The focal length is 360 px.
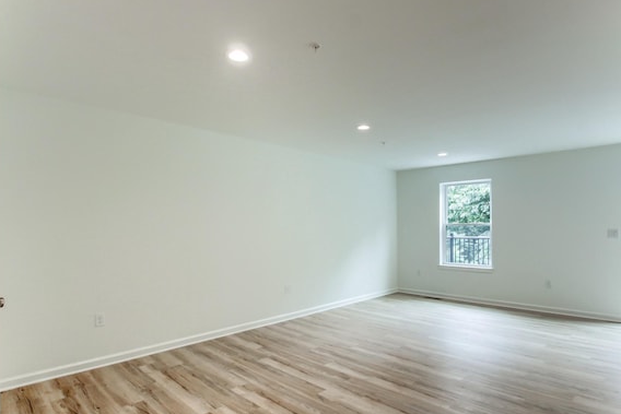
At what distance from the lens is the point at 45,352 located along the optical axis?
314cm

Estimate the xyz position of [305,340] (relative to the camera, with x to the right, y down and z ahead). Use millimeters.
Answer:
(-54, 1557, 4157)

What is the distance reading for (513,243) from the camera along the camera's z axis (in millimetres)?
5734

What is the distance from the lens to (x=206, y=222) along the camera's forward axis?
4.26 m

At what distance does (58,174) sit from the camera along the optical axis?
326 cm

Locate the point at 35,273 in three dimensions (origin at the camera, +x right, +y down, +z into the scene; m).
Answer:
(-2.33, 0.57, 3.12)

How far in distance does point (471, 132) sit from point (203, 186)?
10.7ft

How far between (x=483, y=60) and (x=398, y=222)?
5023 millimetres

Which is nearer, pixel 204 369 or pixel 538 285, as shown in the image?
pixel 204 369

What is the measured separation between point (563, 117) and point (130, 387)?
478cm

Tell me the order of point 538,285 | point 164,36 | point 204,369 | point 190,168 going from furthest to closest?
point 538,285
point 190,168
point 204,369
point 164,36

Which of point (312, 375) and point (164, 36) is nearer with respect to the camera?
point (164, 36)

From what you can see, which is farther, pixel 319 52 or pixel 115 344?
pixel 115 344

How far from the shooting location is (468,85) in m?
2.84

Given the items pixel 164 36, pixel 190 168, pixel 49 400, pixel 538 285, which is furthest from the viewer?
pixel 538 285

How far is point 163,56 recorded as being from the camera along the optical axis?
8.04 ft

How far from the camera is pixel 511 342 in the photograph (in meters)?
3.92

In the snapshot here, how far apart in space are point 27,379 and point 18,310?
580 millimetres

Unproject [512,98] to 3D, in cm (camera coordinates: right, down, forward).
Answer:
(178, -95, 311)

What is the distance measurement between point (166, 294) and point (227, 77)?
2.42 m

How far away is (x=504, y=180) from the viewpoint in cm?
583

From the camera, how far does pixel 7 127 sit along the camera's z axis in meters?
3.03

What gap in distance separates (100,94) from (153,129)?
724 mm
